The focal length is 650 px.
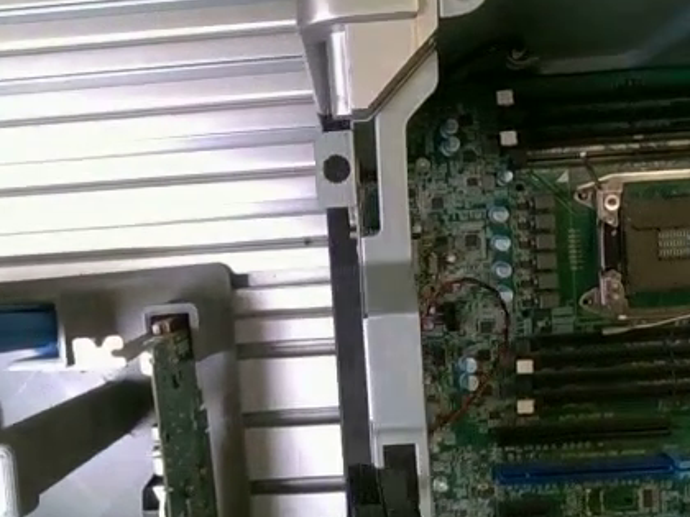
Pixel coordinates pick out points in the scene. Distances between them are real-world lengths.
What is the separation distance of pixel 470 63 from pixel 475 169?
0.180ft

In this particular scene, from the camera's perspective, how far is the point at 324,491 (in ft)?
1.150

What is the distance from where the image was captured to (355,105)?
0.199 meters

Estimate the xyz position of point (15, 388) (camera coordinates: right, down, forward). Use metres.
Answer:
(-0.185, 0.073, 0.353)

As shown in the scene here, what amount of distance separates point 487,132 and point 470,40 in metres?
0.073

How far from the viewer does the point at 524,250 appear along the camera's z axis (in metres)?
0.345

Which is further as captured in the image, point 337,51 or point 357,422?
point 357,422

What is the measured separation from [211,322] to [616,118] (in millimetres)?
240

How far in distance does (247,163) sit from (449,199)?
0.366 feet

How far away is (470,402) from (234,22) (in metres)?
0.245

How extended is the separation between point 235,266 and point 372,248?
0.166 m

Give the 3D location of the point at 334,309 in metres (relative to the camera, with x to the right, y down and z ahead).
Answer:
(-0.006, 0.027, 0.345)

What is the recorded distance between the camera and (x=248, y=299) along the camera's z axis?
0.360 m

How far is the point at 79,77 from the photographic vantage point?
365 millimetres

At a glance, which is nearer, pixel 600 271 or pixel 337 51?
pixel 337 51

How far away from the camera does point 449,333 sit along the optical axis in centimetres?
34.5

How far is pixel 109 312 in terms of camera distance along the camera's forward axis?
35.7 cm

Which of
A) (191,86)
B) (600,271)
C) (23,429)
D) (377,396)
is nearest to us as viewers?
(377,396)

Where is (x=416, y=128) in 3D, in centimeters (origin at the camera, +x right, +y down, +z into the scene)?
(3.8, -6.8, 34.9)

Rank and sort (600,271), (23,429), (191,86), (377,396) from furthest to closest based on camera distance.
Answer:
1. (191,86)
2. (600,271)
3. (23,429)
4. (377,396)

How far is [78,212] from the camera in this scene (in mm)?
363

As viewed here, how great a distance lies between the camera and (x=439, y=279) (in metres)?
0.346
